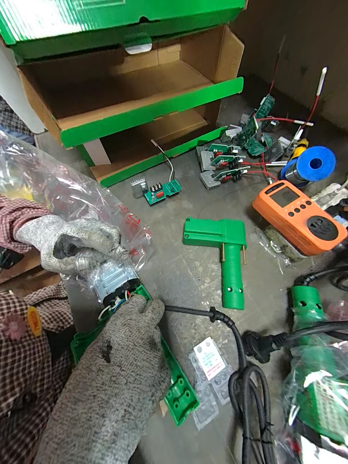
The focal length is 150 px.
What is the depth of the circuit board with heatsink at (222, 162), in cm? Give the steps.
Endpoints: (199, 158), (245, 158)
True size ≈ 10.9 cm
Size in the image = 245 - 199 = 46 px
Distance = focal length · true size / size in the image = 150 · 10.9 / 46 = 35.5 cm
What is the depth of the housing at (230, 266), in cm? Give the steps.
Endpoints: (225, 219), (226, 308)
True size ≈ 15.5 cm
Size in the image = √((226 - 225)² + (308 - 219)²) = 89 px
Distance = focal length · true size / size in the image = 150 · 15.5 / 89 = 26.1 cm
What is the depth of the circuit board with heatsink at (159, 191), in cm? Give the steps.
Endpoints: (130, 186), (181, 188)
True size ≈ 10.6 cm
Size in the image = √((181 - 130)² + (188 - 186)²) = 51 px
Distance = focal length · true size / size in the image = 150 · 10.6 / 51 = 31.2 cm
